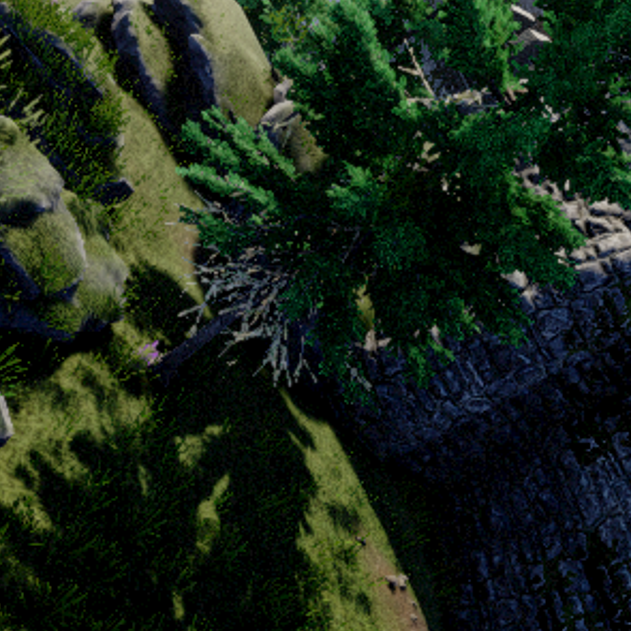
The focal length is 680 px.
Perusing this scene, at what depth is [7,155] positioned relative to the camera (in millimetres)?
11097

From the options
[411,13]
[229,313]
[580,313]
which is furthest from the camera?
[411,13]

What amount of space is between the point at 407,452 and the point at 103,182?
394 inches

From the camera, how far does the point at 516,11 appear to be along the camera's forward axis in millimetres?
32340

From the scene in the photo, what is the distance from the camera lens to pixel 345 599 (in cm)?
1240

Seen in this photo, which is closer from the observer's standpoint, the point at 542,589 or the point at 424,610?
the point at 424,610

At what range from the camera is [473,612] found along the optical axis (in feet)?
56.0

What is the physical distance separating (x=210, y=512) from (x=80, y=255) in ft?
16.0

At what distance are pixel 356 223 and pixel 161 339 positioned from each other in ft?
17.9

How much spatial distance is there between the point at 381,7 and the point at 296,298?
377 inches

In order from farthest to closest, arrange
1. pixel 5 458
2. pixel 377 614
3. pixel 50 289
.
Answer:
pixel 377 614 > pixel 50 289 > pixel 5 458

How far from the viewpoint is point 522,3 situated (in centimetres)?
6302

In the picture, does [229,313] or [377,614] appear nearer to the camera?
[229,313]

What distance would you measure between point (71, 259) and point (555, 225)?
7.83 m

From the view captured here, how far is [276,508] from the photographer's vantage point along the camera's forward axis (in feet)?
41.5

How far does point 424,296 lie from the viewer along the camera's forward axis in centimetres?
896

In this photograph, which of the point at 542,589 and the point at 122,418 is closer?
the point at 122,418

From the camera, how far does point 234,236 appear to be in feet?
32.2

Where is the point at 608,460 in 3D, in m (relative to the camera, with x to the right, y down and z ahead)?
(7.61, 3.83, 17.88)

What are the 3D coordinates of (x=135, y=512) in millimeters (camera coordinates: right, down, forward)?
(-2761, 3022, 10255)

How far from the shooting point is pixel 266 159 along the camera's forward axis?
11.3 meters

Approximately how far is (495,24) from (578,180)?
270 centimetres

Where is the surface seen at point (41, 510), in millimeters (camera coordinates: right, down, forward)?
(-3674, 2616, 8945)
